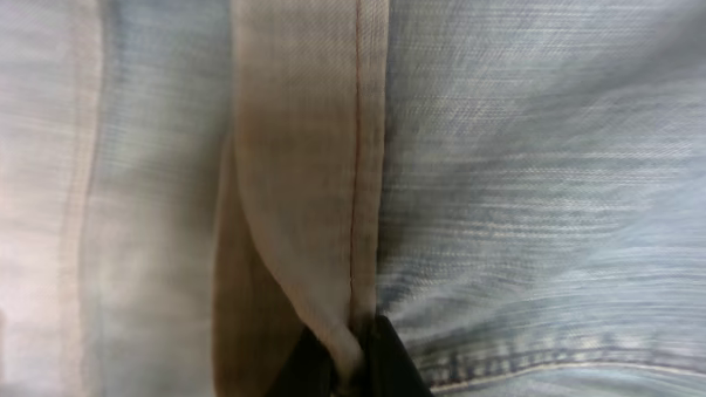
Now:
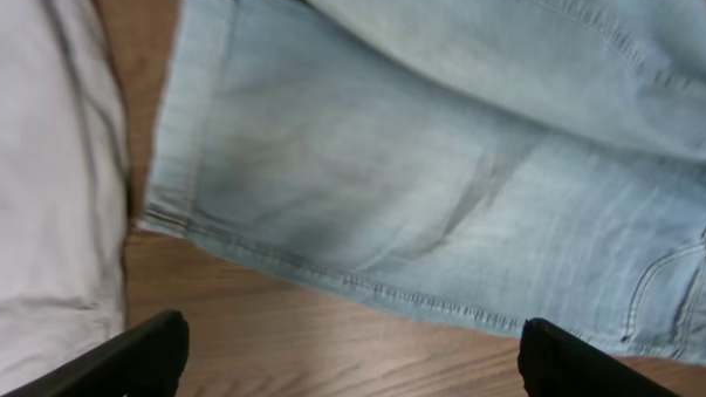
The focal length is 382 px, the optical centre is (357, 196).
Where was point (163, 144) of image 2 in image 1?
[10, 342]
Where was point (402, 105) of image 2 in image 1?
[551, 186]
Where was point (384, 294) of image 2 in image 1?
out of view
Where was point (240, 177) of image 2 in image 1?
[183, 390]
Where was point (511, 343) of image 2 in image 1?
out of view
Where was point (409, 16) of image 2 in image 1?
out of view
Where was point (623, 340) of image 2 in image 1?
out of view
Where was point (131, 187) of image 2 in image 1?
out of view
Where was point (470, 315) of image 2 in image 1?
out of view
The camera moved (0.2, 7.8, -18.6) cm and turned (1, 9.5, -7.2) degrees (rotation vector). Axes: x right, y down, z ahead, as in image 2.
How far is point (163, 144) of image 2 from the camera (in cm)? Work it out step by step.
Match in image 1: (10, 342)
Lens distortion: small
Corrected for the turn = (10, 342) rotated by (-1, -9.5, 7.2) degrees = (-152, 321)
Shift in x = -152 − 163 = -315 px
Pixels from centre = -152 − 357 = -509 px
Depth = (focal length × move right − pixels from centre × move ahead) / shift = (382 × 0.2 − (-509) × (-18.6)) / (-315) = (76.4 − 9467.4) / (-315) = -9391 / (-315) = 29.8 cm
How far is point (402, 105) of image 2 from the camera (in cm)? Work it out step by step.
Match in image 1: (551, 186)
Lens distortion: small
Corrected for the turn = (551, 186) rotated by (-1, -9.5, 7.2) degrees = (476, 212)
Shift in y = 212 − 105 = 107 px
Pixels from centre = 212 − 196 = 16 px
Depth = (focal length × move down − pixels from centre × move ahead) / shift = (382 × 7.8 − 16 × (-18.6)) / 107 = (2979.6 − (-297.6)) / 107 = 3277.2 / 107 = 30.6 cm
